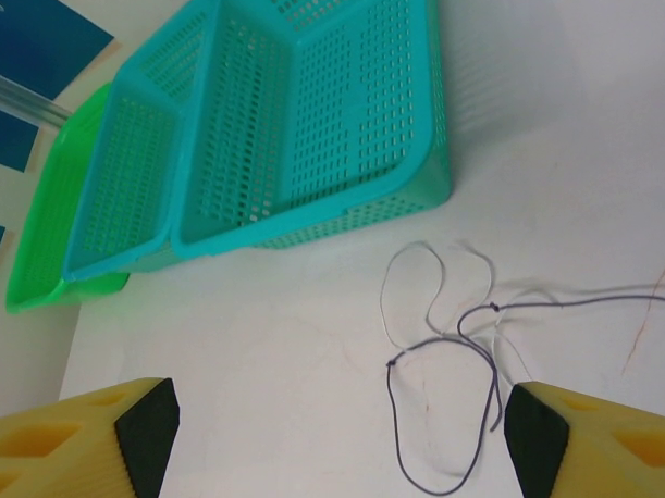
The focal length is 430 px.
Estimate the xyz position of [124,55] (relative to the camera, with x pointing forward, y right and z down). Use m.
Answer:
(0.681, -0.334, -0.310)

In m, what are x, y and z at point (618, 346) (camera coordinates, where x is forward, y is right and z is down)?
(0.237, 0.161, 0.055)

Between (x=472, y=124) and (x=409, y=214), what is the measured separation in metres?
0.088

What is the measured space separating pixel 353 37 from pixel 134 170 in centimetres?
37.7

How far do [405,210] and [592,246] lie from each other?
129 mm

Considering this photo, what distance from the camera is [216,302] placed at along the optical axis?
19.37 inches

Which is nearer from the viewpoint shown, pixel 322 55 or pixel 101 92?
pixel 322 55

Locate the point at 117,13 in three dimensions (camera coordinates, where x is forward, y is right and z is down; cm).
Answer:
(60.7, -30.9, -33.8)

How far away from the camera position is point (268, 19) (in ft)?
1.670

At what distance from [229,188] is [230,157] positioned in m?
0.035

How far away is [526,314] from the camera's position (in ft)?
0.899

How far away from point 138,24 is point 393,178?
57.3 centimetres

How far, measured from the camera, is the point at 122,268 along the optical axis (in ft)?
1.548

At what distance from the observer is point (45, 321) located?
0.746m

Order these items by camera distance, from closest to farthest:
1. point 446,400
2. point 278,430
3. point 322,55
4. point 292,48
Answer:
point 446,400, point 278,430, point 322,55, point 292,48

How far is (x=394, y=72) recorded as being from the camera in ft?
1.340

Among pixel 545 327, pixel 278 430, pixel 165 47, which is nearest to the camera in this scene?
pixel 545 327

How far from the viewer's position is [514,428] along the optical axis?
91 mm

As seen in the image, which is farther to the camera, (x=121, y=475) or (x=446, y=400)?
(x=446, y=400)

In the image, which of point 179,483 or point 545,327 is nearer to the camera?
point 545,327

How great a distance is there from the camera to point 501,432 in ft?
0.862

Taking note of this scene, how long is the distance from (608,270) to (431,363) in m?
0.128

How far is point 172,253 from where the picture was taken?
0.466 m
